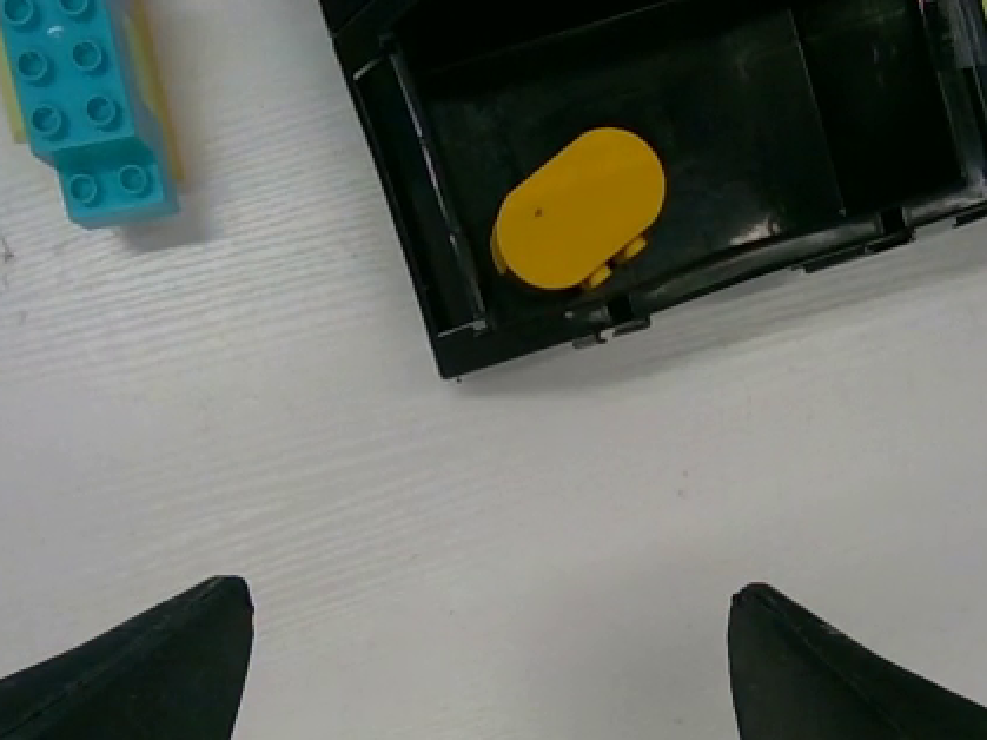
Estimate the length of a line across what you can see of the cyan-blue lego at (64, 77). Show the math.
Real size ≈ 3.4 cm
Endpoints: (17, 89), (131, 61)
Apparent size = sqrt((131 - 17)^2 + (89 - 61)^2) = 117 px
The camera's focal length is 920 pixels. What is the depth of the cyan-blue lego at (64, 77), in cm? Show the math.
Depth = focal length * real size / apparent size = 920 * 3.4 / 117 = 26.7 cm
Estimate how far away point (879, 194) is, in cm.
32.5
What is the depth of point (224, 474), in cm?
34.1
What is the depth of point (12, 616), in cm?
33.8
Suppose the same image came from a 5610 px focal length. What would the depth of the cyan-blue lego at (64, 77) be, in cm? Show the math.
Depth = focal length * real size / apparent size = 5610 * 3.4 / 117 = 163.0 cm
